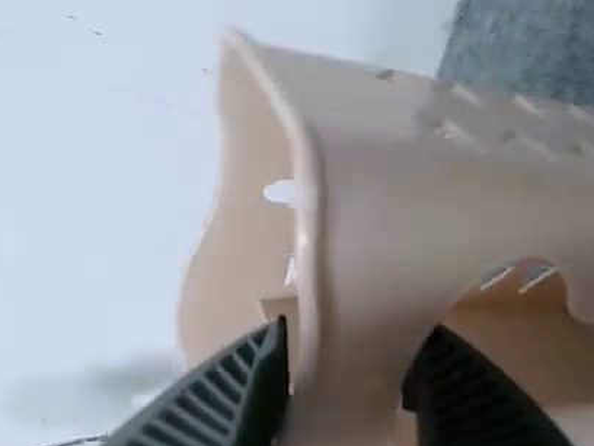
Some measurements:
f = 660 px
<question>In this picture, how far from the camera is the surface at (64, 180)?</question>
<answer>About 32.0 cm.</answer>
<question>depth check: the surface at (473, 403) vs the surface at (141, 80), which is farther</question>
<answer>The surface at (141, 80).</answer>
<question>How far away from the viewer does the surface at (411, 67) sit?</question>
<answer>About 34.0 cm.</answer>
